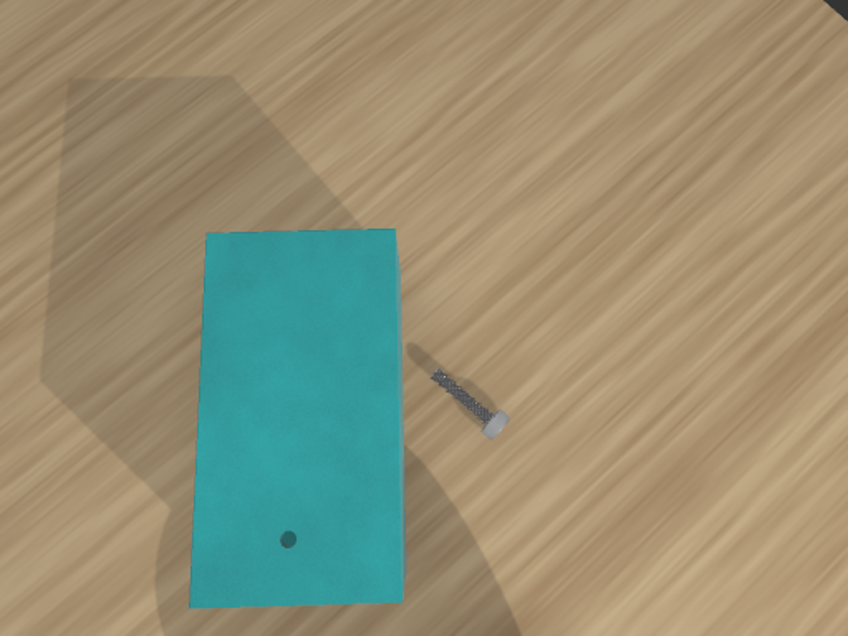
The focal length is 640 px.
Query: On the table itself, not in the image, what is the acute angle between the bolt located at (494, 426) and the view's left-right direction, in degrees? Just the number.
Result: 40
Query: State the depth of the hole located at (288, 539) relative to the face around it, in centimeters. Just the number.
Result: 0.6
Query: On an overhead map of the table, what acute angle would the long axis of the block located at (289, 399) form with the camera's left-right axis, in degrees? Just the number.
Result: 88
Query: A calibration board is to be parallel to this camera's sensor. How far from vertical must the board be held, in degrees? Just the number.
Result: 78
